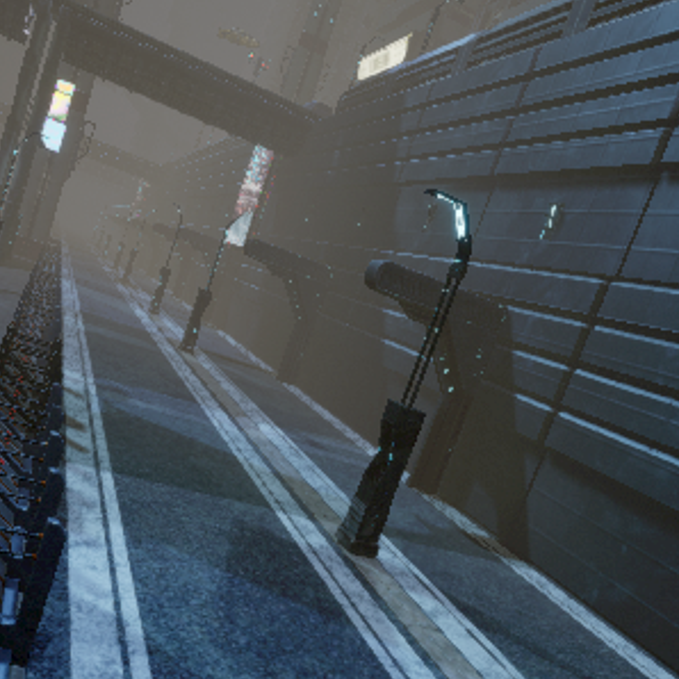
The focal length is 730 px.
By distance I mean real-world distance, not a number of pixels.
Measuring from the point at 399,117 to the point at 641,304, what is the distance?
52.3ft

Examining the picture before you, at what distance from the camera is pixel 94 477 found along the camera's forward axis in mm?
10603

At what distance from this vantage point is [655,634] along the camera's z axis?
11.8m

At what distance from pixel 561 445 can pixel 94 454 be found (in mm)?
9095

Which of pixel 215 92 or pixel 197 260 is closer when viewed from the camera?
pixel 215 92

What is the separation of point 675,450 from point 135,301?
3395cm

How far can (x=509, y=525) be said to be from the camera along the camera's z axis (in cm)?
1577

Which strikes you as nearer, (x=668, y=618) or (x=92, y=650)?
(x=92, y=650)

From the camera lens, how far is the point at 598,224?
16483 millimetres

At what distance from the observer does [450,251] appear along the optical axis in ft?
71.8

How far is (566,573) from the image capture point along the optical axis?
1392cm

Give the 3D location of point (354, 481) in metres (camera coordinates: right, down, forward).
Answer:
(0.30, 3.31, 16.43)

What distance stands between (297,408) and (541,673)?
598 inches

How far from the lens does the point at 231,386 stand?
77.6ft

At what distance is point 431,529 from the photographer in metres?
14.7

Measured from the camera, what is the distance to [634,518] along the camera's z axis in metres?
13.0

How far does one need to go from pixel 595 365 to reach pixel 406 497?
201 inches

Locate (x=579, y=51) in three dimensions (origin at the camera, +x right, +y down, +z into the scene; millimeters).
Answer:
(5780, -6891, 18875)

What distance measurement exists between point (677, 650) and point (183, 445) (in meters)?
9.33

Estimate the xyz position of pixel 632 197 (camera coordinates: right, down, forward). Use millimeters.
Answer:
(6005, -2848, 15822)

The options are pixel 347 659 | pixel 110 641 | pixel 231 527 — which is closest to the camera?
pixel 110 641

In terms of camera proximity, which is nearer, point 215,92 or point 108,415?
point 108,415

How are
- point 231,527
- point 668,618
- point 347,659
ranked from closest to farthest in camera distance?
point 347,659 < point 231,527 < point 668,618
